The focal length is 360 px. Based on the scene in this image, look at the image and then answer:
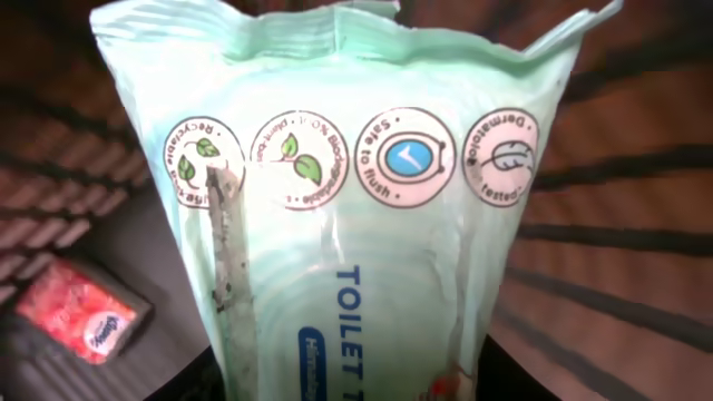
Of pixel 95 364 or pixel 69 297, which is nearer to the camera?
pixel 69 297

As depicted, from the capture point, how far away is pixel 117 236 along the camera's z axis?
0.943ft

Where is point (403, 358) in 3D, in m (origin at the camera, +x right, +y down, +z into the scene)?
(0.009, 0.031, 0.070)

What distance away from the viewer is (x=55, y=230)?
0.244 meters

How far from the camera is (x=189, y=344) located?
0.960 feet

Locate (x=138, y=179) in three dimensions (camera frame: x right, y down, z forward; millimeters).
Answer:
(-165, -16, 269)

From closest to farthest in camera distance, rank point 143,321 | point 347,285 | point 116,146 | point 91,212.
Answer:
point 347,285 < point 116,146 < point 91,212 < point 143,321

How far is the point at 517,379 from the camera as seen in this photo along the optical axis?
0.204ft

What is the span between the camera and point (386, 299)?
70 mm

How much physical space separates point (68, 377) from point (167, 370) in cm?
7.8

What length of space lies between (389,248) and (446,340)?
2.1cm

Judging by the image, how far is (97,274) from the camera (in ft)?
0.891

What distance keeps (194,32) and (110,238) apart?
271 millimetres

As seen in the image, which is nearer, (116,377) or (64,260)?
(64,260)

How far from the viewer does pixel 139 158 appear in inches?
9.83

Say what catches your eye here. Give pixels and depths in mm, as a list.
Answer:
- red packet (81, 318): 261 mm

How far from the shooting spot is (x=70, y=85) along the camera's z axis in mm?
163
